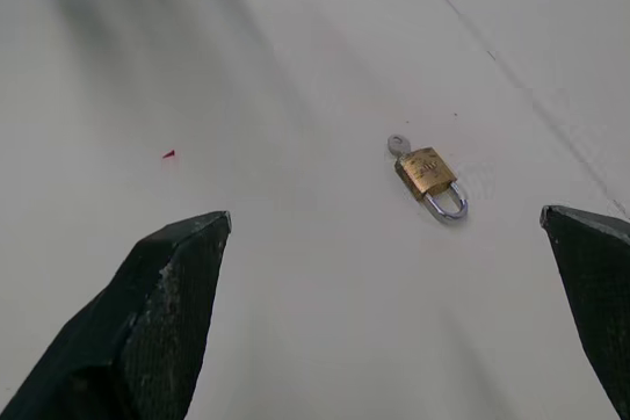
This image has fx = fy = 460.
### Give me a length estimate for the brass padlock located at column 425, row 174.
54 mm

